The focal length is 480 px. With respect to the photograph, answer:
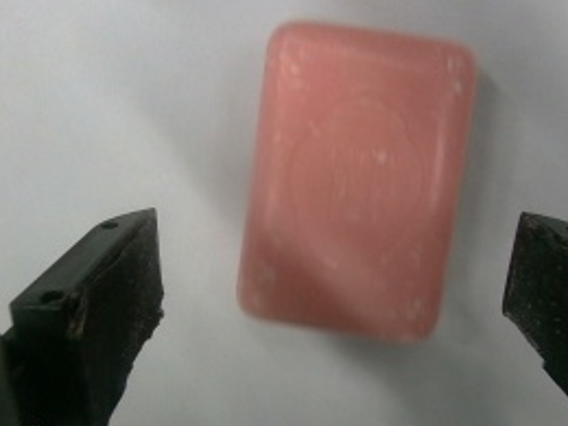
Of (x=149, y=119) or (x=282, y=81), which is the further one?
(x=149, y=119)

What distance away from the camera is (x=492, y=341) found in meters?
0.147

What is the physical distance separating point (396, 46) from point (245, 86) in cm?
5.0

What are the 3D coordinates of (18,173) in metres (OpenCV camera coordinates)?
(-0.087, -0.013, 0.155)

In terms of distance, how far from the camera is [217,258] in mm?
152

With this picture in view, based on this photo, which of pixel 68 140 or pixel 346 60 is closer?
pixel 346 60

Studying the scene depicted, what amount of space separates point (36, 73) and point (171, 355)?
0.331 feet

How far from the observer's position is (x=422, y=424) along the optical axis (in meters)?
0.151

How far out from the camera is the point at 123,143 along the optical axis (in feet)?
0.496

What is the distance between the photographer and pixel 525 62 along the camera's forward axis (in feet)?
0.458

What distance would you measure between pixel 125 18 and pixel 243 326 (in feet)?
0.341

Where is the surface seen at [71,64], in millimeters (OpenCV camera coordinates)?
(-67, -47, 151)

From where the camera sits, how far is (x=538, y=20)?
0.138 meters

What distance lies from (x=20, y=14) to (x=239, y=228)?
3.83 inches

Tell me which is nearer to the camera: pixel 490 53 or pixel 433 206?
pixel 433 206

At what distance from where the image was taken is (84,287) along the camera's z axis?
0.226ft

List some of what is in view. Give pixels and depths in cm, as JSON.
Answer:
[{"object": "pink soap bar", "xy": [357, 180], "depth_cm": 11.7}]

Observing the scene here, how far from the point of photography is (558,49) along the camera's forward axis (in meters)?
0.138
